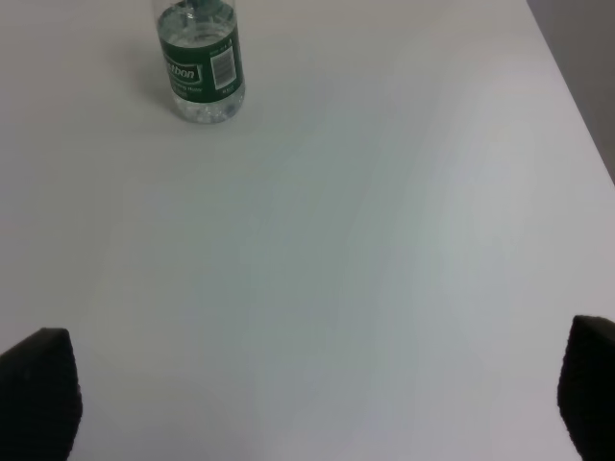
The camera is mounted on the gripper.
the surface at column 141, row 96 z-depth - 49.8 cm
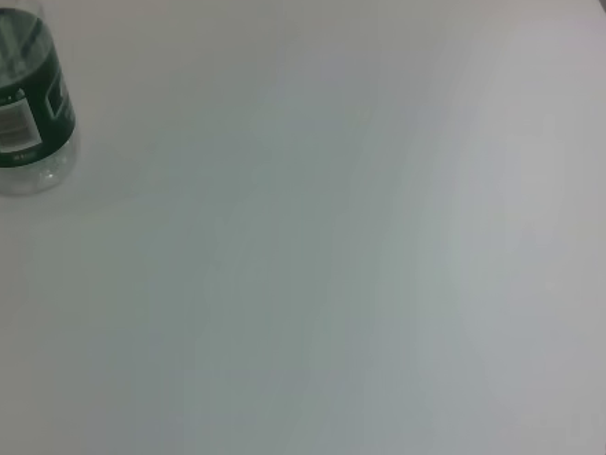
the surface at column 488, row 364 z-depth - 37.9 cm
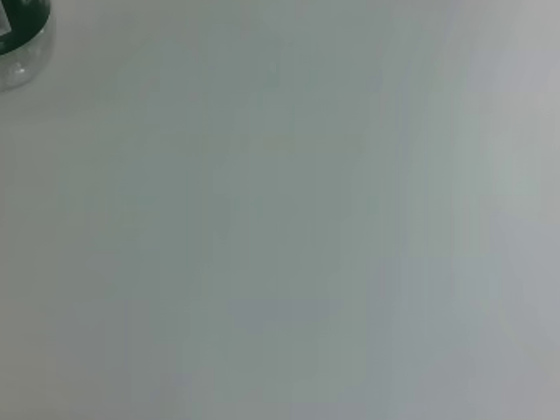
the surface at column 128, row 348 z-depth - 36.6 cm
